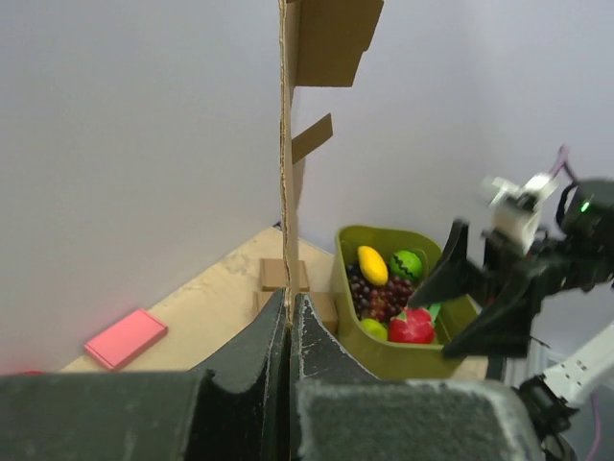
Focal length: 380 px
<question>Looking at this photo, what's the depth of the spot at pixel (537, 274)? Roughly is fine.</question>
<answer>328 mm</answer>
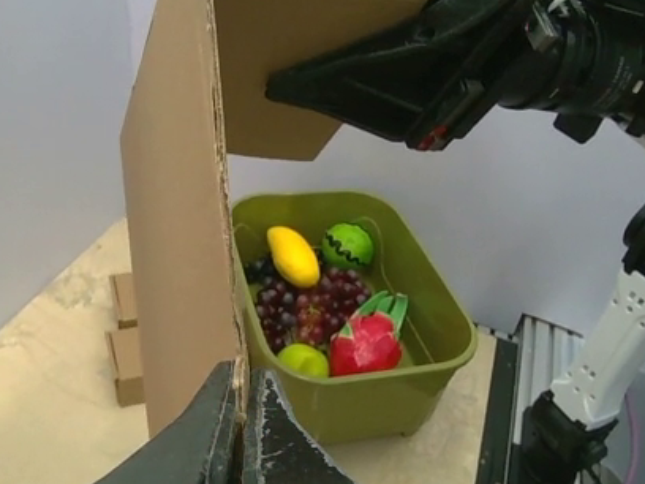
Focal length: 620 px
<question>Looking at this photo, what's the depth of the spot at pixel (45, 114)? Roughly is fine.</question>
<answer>849 mm</answer>
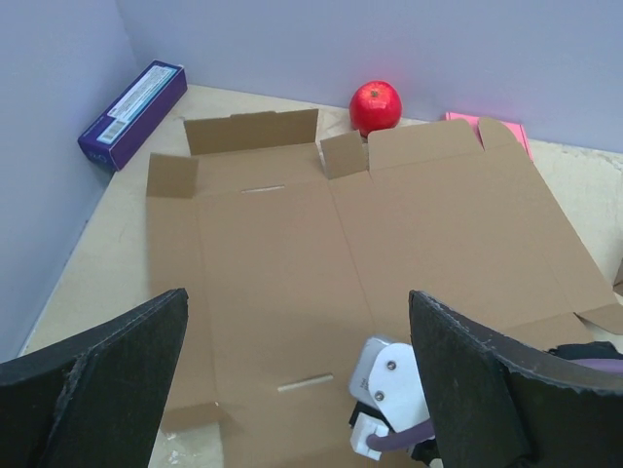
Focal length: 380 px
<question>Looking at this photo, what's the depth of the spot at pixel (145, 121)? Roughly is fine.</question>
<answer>521 mm</answer>
